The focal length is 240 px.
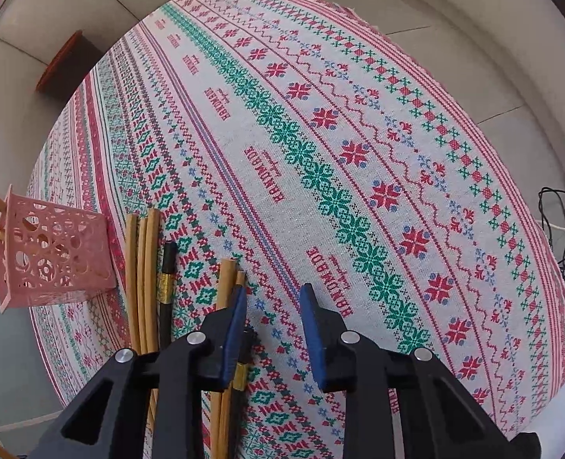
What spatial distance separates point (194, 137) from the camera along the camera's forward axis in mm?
167

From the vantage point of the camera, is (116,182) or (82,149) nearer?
(116,182)

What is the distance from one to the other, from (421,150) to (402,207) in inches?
1.48

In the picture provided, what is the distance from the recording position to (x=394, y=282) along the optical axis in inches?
4.63

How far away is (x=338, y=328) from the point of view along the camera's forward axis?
8.4 cm

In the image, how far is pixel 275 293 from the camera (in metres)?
0.135

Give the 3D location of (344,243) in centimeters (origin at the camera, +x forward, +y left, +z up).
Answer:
(12.8, -3.3, -0.8)

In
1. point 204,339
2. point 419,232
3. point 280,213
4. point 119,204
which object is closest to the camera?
point 204,339

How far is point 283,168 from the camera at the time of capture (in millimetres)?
143

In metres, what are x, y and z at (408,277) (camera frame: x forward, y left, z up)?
(0.116, -0.068, -0.025)

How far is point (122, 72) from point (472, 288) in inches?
16.32

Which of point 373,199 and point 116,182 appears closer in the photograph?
point 373,199

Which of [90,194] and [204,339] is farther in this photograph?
[90,194]

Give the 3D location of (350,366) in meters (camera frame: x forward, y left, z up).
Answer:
(0.066, -0.022, -0.044)

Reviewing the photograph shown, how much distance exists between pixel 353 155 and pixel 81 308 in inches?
11.85

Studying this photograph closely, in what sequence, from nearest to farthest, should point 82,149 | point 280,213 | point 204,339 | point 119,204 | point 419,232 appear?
point 204,339
point 419,232
point 280,213
point 119,204
point 82,149

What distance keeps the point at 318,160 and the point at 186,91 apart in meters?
0.140

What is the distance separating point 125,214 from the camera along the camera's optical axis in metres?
0.178

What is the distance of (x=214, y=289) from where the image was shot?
0.145 meters

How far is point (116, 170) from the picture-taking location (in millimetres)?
192

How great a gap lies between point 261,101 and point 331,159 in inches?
2.69

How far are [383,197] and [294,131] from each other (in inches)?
2.67

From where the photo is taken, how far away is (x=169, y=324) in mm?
151
